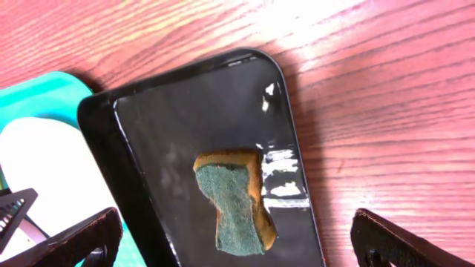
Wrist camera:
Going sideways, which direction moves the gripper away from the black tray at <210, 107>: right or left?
right
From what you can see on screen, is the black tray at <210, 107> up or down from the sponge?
up
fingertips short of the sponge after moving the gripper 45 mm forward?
yes
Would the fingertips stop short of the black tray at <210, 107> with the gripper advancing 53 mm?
yes
